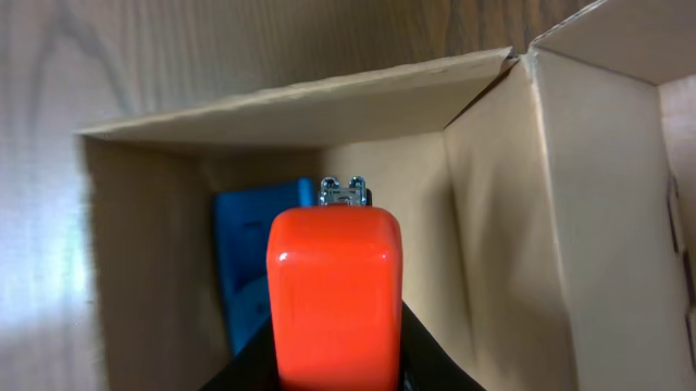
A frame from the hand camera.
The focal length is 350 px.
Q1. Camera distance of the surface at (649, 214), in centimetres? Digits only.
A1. 14.5

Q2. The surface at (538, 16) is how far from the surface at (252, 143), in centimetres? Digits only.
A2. 17.0

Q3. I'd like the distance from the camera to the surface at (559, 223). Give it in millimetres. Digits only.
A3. 104

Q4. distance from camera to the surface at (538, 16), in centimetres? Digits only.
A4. 19.3

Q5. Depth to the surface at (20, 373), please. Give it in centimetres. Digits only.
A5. 22.0

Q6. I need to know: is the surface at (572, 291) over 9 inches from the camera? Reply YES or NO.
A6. NO

